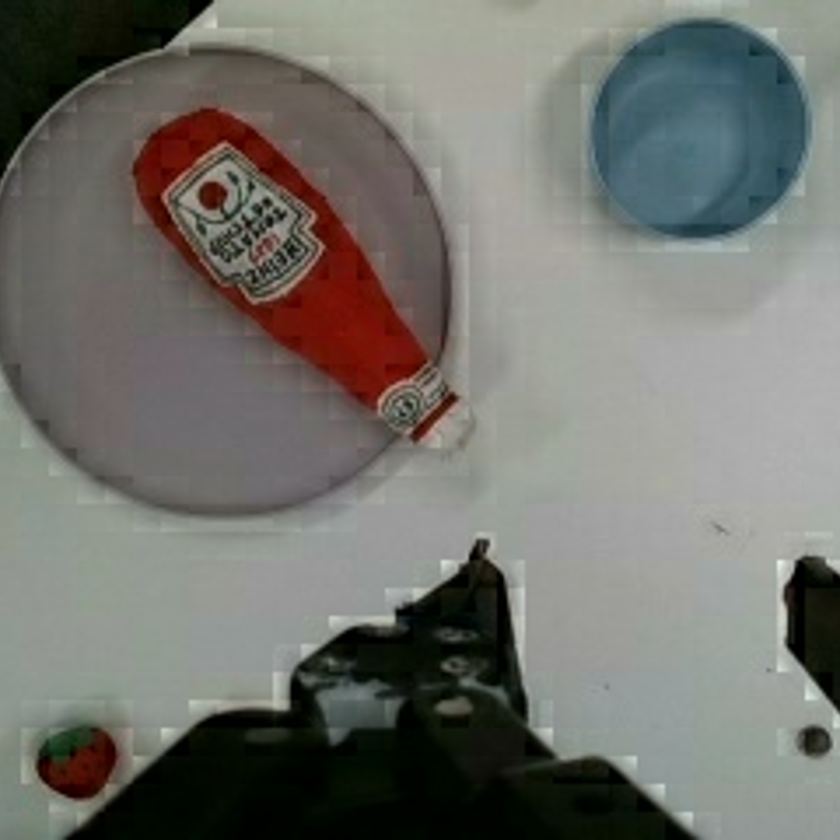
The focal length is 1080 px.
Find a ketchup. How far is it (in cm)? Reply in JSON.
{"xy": [281, 271], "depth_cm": 53.7}
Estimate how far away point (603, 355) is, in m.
0.597
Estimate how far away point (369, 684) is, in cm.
11.4
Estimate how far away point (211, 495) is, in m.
0.589
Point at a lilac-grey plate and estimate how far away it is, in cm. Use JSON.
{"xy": [120, 383], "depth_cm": 57.5}
